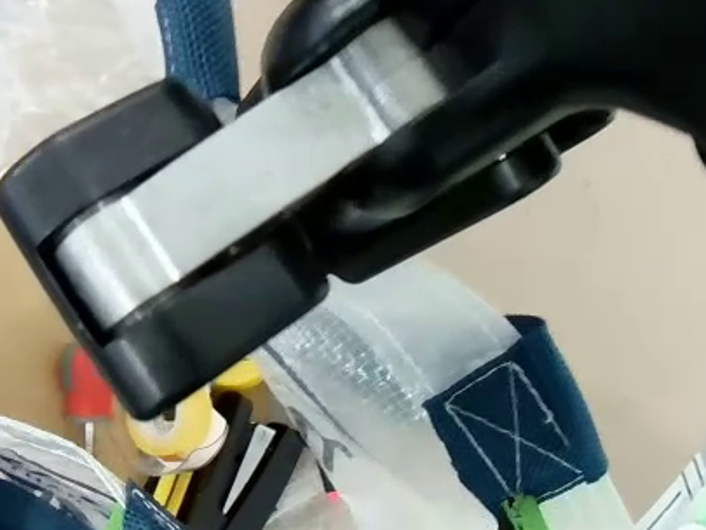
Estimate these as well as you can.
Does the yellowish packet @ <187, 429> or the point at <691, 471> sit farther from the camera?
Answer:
The point at <691, 471>
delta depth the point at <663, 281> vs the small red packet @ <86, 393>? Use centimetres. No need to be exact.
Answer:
20 cm
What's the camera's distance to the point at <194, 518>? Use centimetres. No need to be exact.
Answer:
34 cm
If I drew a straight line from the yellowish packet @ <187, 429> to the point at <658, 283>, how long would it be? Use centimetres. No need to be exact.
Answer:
43 cm
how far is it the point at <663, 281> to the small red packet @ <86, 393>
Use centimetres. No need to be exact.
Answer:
49 cm
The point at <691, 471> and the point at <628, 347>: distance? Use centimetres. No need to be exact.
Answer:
32 cm
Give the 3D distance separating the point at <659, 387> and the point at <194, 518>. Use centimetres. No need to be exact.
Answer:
42 cm
